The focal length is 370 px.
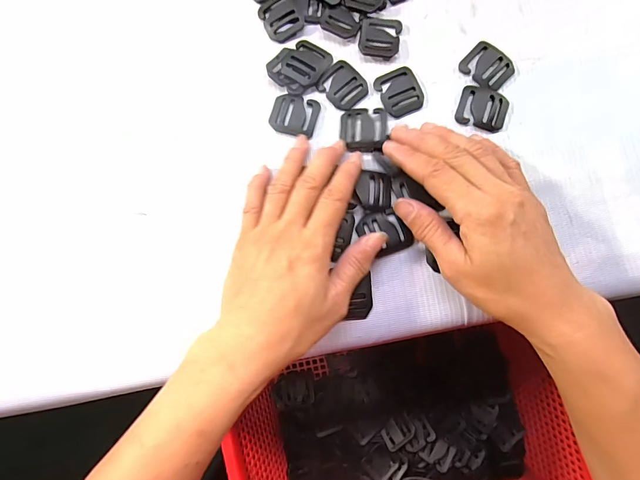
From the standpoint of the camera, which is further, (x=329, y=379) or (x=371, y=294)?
(x=329, y=379)

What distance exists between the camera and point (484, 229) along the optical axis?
20.7 cm

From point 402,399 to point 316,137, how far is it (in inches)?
11.20

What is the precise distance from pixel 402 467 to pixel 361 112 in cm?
34.8

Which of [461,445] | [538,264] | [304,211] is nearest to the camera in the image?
[538,264]

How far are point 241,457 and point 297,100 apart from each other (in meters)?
0.302

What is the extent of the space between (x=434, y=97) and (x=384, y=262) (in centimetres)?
13.1

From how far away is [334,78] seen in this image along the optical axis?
277 mm

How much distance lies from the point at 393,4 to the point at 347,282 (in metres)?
0.224

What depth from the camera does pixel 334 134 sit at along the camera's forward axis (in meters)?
0.274

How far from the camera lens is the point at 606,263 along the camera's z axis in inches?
9.80

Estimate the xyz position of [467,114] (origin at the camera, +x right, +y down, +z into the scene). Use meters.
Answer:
(0.108, -0.093, 0.271)

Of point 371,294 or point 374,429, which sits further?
point 374,429

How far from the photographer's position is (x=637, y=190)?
0.256 metres

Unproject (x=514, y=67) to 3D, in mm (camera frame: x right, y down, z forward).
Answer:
(146, -129, 275)

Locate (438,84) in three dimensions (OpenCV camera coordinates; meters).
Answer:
(0.090, -0.118, 0.278)

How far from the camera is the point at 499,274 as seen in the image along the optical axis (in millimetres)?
204

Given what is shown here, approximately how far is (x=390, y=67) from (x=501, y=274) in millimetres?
178

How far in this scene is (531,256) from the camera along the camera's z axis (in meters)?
0.202

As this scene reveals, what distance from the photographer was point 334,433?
38.4 cm

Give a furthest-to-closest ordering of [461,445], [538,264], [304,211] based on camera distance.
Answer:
1. [461,445]
2. [304,211]
3. [538,264]

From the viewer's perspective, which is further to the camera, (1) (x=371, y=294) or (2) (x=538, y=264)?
(1) (x=371, y=294)

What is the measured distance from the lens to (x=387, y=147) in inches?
9.92
